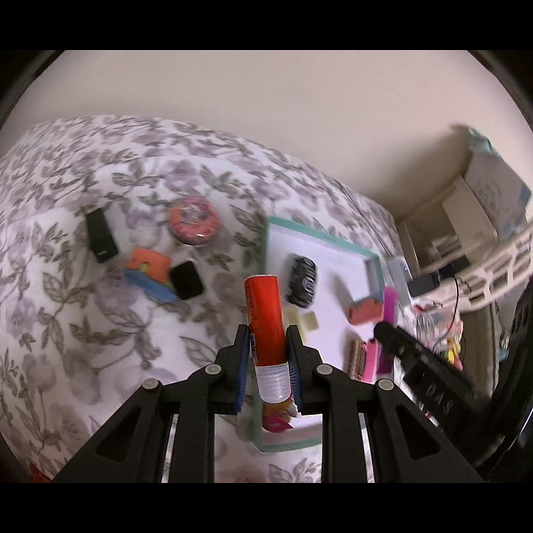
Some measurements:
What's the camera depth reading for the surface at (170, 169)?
27.3cm
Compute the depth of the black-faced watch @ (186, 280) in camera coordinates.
18.9cm
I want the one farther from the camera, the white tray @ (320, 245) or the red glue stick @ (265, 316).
The white tray
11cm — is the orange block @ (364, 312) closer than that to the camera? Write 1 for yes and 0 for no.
0
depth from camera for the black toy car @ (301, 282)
25.4cm
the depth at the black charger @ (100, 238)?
16.1cm
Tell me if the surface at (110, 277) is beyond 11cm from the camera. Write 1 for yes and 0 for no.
1
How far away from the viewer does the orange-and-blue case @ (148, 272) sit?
19.4cm
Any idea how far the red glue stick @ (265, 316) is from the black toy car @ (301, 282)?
15.2cm
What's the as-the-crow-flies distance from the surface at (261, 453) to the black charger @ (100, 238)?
30.2cm
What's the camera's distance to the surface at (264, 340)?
10.9cm
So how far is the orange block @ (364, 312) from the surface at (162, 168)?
38.5cm
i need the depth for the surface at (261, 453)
17.8cm
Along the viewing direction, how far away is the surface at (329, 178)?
44.2cm
